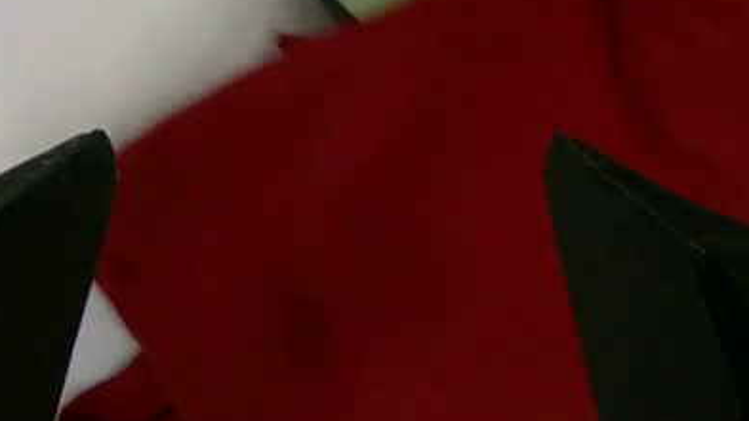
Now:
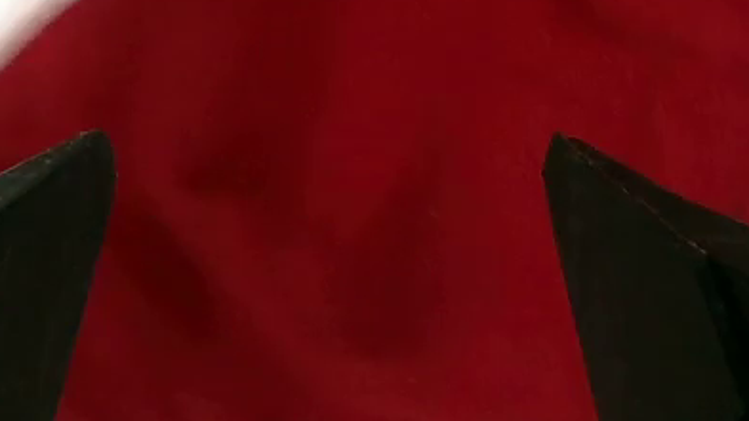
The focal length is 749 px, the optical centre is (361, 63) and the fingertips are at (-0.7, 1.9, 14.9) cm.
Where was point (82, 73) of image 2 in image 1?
[268, 118]
